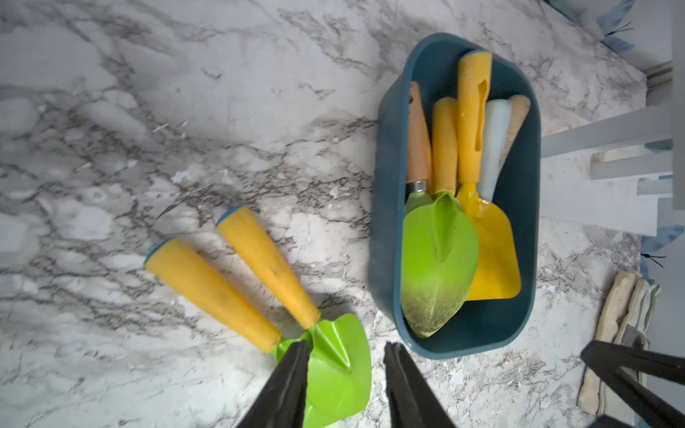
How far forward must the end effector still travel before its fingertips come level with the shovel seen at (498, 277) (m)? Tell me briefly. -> Something like 0.103 m.
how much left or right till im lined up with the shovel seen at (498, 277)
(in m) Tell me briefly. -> Something like 0.133 m to the right.
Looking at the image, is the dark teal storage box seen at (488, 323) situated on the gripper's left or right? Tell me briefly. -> right
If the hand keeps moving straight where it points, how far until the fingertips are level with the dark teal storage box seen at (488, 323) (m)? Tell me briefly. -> The dark teal storage box seen at (488, 323): 0.098 m.
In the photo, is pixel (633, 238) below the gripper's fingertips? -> No.
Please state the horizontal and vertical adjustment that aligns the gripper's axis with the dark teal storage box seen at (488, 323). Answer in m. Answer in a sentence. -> To line the gripper up with the dark teal storage box seen at (488, 323) in its own frame, it should move 0.136 m to the right and 0.097 m down.
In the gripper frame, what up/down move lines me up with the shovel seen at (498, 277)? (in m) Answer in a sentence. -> The up/down offset of the shovel seen at (498, 277) from the tool axis, in gripper coordinates, is 0.049 m down.
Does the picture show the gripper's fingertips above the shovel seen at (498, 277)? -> No.
